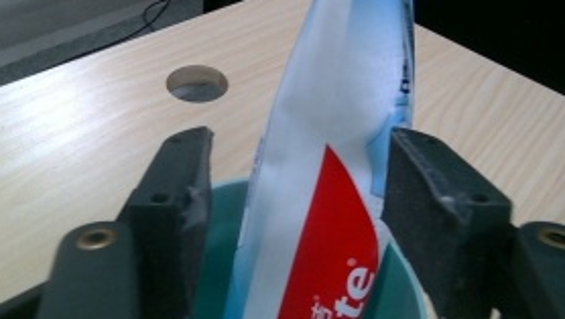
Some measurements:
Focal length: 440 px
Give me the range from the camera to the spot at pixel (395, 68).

11.3 centimetres or so.

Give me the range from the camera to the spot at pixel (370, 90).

10.8 centimetres or so.

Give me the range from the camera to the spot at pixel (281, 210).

13.0 centimetres or so.

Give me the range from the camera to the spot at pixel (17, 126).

28.7 centimetres or so.

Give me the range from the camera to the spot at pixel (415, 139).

9.3 centimetres or so.

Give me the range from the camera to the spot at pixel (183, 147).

9.2 centimetres or so.

